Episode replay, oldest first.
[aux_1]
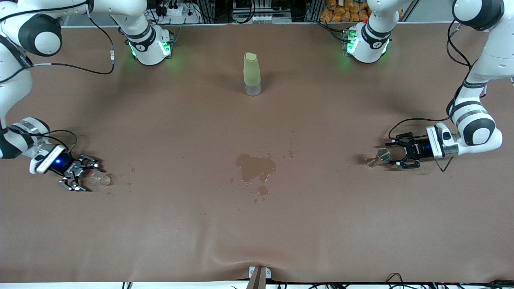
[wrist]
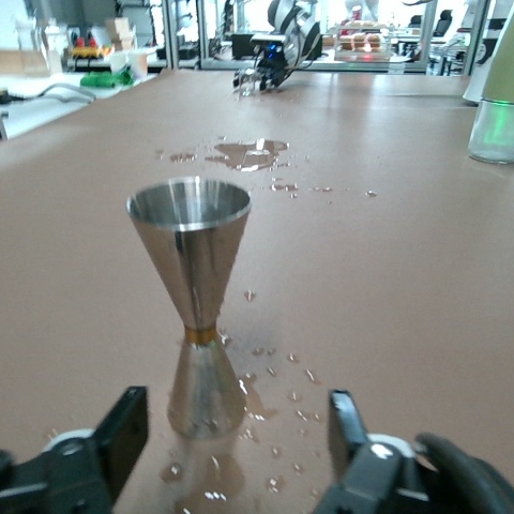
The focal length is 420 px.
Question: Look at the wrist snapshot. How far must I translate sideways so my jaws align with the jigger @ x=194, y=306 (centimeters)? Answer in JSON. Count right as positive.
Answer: {"right_cm": -1.8}

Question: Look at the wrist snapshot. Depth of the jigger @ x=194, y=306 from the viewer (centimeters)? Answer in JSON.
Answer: {"value_cm": 17.3}

